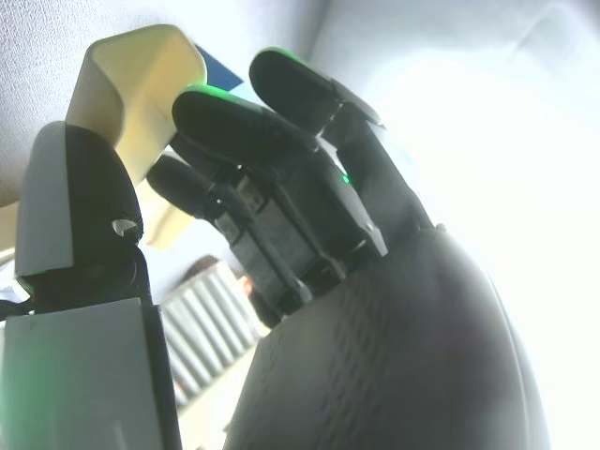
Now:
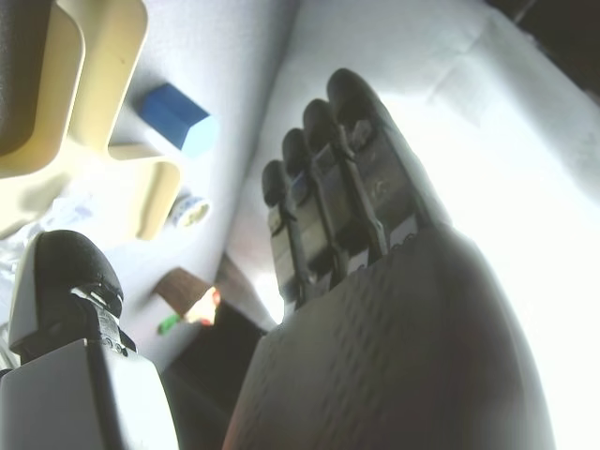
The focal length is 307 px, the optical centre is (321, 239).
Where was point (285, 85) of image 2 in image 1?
[326, 52]
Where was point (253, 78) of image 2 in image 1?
[291, 43]
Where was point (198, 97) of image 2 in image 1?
[229, 64]
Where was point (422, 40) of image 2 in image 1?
out of view
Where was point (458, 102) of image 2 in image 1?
[546, 64]
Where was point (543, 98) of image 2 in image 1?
out of view
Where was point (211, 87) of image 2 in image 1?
[244, 52]
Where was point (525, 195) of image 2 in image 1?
out of view
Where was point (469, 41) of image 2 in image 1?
out of view
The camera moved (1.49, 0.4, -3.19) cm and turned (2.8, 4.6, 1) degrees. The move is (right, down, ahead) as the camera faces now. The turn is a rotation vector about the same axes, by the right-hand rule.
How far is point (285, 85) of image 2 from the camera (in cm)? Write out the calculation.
In image 1: (326, 52)
Lens distortion: small
Corrected for the turn = (326, 52) rotated by (-2.8, -4.6, -1) degrees = (298, 72)
Parallax in x = 298 - 285 = 13 px
Pixels from centre = 298 - 321 = -23 px
Depth = (focal length * move right - pixels from centre * move ahead) / parallax = (307 * 1.49 - (-23) * (-3.19)) / 13 = (457.43 - 73.37) / 13 = 384.06 / 13 = 29.5 cm
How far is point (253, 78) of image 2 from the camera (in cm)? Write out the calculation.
In image 1: (291, 43)
Lens distortion: small
Corrected for the turn = (291, 43) rotated by (-2.8, -4.6, -1) degrees = (264, 62)
Parallax in y = 62 - 78 = -16 px
Pixels from centre = 62 - 239 = -177 px
Depth = (focal length * move down - pixels from centre * move ahead) / parallax = (307 * 0.4 - (-177) * (-3.19)) / (-16) = (122.8 - 564.63) / (-16) = -441.83 / (-16) = 27.6 cm
